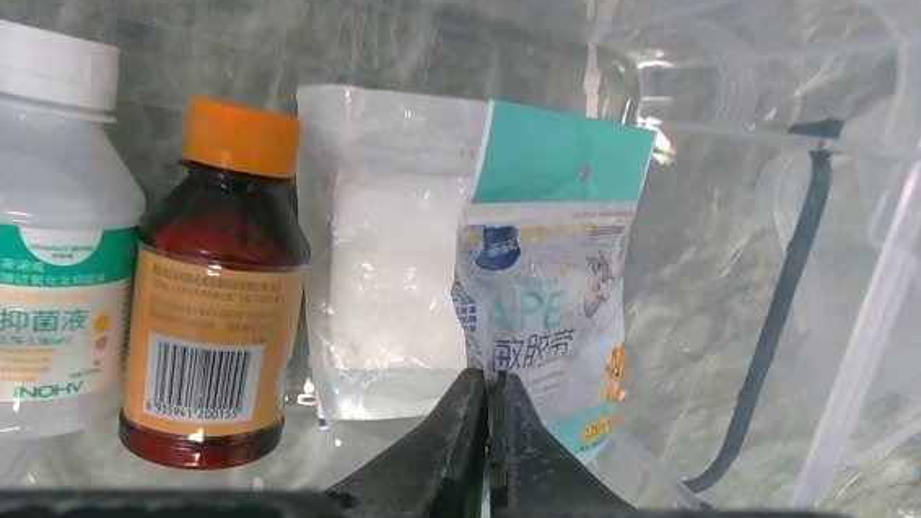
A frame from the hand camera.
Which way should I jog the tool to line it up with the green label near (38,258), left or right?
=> left
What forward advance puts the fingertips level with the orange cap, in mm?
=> 55
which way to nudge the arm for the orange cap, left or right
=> left
